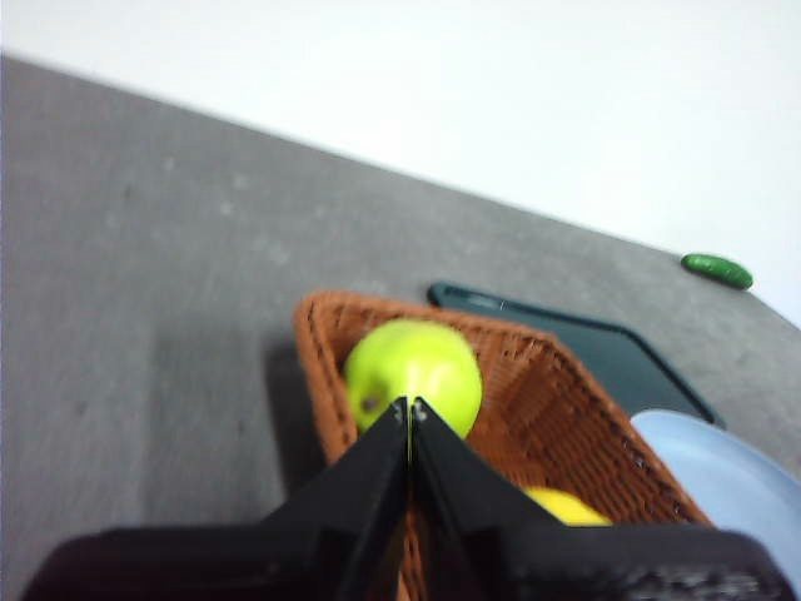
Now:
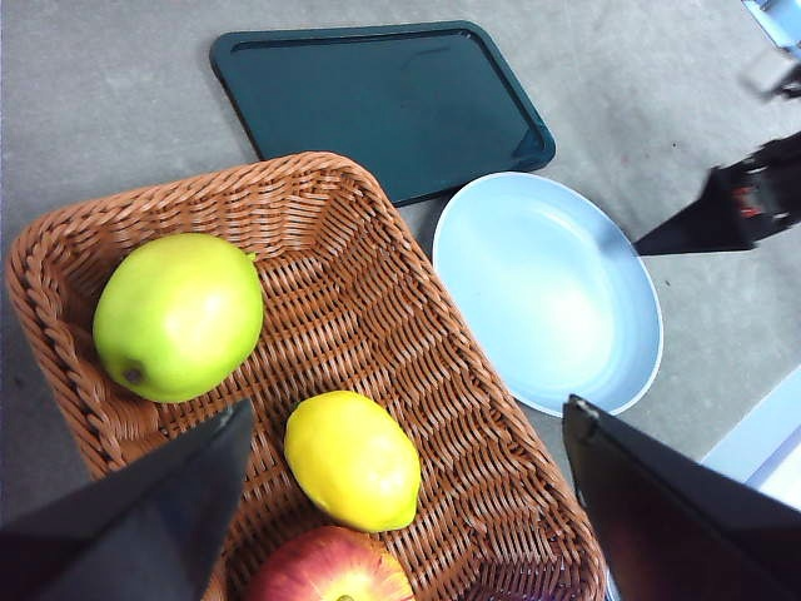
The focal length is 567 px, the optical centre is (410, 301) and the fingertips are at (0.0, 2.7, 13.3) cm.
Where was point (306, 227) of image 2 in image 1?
[501, 392]
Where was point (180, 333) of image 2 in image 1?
[419, 375]
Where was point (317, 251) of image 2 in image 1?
[507, 418]
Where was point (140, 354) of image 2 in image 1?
[386, 377]
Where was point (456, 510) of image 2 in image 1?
out of view
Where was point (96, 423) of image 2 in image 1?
[344, 411]
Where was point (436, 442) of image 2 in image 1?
out of view
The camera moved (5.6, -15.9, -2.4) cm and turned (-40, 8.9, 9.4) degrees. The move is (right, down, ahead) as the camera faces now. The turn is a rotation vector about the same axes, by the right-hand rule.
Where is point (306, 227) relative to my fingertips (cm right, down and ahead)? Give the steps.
In image 1: (501, 392)
Lens distortion: small
With the camera's turn undone = (501, 392) rotated by (40, -8.9, -9.4) degrees = (394, -47)
Shift in y = -47 − 227 = -274 px
Pixels from centre = -47 − 301 = -348 px
Depth = (focal length × move down − pixels from centre × move ahead) / shift = (567 × (-15.9) − (-348) × (-2.4)) / (-274) = (-9015.3 − 835.2) / (-274) = -9850.5 / (-274) = 36.0 cm
Right of the camera = (x − centre x) × depth / focal length = (306 − 410) × 36.0 / 567 = -6.6 cm
Down from the camera = (y − centre y) × depth / focal length = (227 − 301) × 36.0 / 567 = -4.7 cm
From the fingertips = (right, down, depth) − fingertips = (-6.6, -4.7, 36.0) − (0.0, 2.7, 13.3) = (-6.6, -7.4, 22.7) cm
Is that point where the fingertips would close? no
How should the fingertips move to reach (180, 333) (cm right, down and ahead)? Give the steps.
In image 1: (419, 375)
Lens distortion: small
With the camera's turn undone = (419, 375) rotated by (40, -8.9, -9.4) degrees = (297, -56)
Shift in y = -56 − 333 = -389 px
Pixels from centre = -56 − 301 = -357 px
Depth = (focal length × move down − pixels from centre × move ahead) / shift = (567 × (-15.9) − (-357) × (-2.4)) / (-389) = (-9015.3 − 856.8) / (-389) = -9872.1 / (-389) = 25.4 cm
Right of the camera = (x − centre x) × depth / focal length = (180 − 410) × 25.4 / 567 = -10.3 cm
Down from the camera = (y − centre y) × depth / focal length = (333 − 301) × 25.4 / 567 = 1.4 cm
From the fingertips = (right, down, depth) − fingertips = (-10.3, 1.4, 25.4) − (0.0, 2.7, 13.3) = (-10.3, -1.3, 12.1) cm
Is that point where the fingertips would close? no
